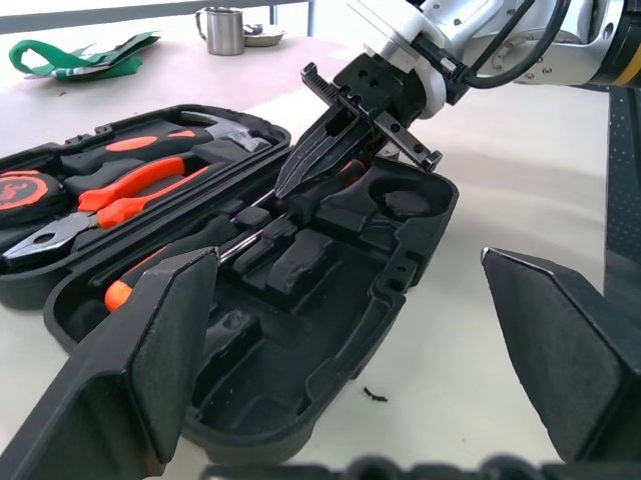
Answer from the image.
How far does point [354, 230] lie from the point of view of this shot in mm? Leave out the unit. 254
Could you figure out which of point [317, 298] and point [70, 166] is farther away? point [70, 166]
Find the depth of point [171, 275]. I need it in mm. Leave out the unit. 76
